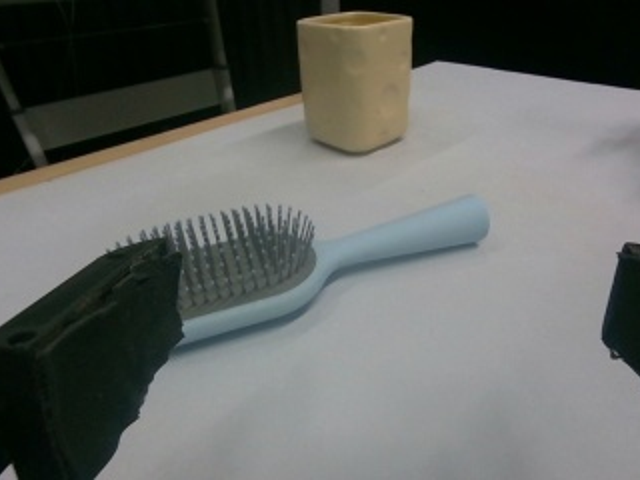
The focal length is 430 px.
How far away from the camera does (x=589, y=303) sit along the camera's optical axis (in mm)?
224

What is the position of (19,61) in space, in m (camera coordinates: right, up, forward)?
(-0.999, 0.598, 1.501)

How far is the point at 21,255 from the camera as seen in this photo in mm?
297

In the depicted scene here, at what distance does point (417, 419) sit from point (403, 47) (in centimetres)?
31.8

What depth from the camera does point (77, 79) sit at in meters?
1.633

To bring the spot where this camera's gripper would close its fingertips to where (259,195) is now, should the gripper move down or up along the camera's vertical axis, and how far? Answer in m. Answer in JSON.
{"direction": "up", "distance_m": 0.043}

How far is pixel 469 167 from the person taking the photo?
37.3 cm

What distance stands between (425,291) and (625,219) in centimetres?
16.8

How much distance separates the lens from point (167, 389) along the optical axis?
198 mm

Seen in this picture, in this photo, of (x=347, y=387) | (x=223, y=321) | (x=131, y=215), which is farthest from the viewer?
(x=131, y=215)

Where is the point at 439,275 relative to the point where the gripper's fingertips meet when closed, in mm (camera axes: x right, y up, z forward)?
(53, -14, 140)

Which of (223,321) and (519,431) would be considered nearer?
(519,431)

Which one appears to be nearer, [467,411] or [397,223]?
[467,411]

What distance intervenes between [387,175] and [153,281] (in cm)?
30.7

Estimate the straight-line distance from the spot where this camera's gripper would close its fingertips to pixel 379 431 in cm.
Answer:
9.4

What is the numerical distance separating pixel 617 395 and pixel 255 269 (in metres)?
0.174

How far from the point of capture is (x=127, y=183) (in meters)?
0.384

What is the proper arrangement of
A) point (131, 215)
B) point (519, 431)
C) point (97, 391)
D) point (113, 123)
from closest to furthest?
point (97, 391) → point (519, 431) → point (131, 215) → point (113, 123)

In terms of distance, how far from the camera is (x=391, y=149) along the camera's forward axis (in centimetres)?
41.7

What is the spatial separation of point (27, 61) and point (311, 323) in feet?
5.718

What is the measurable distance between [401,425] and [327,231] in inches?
6.00

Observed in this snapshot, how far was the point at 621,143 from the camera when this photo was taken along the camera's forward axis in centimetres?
39.8

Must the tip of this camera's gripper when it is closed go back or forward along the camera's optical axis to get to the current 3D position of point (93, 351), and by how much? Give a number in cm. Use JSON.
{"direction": "back", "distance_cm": 4.5}

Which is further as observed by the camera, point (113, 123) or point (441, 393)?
point (113, 123)

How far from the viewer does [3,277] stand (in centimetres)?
27.8

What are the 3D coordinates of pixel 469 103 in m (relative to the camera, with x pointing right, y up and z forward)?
(0.186, 0.170, 0.525)

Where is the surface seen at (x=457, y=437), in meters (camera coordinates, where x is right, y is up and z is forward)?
(0.055, -0.078, 0.168)
